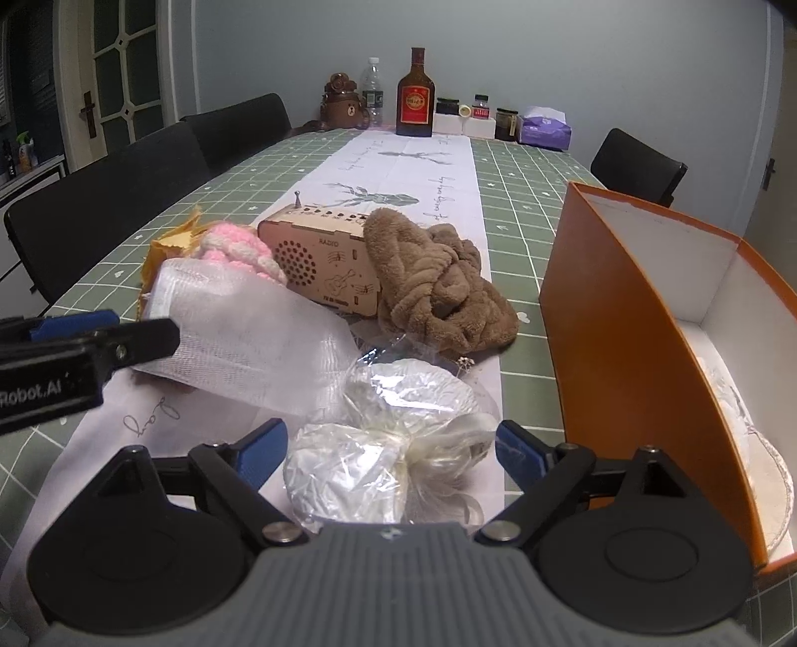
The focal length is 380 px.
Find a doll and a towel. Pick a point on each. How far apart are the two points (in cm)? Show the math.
Doll: pixel (239, 249), depth: about 23.3 cm
Towel: pixel (439, 283), depth: about 24.6 cm
Gap in the image plane: about 13.6 cm
Depth gap = 24.6 - 23.3 = 1.3 cm
Distance = sqrt(gap in the image plane^2 + depth gap^2) = sqrt(13.6^2 + 1.3^2) = 13.7 cm
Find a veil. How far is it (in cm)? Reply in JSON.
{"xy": [239, 338], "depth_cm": 20.6}
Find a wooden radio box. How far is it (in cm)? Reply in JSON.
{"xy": [324, 259], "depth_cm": 27.7}
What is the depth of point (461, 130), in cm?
92.1
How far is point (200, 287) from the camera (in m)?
0.196
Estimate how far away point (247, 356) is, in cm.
20.7
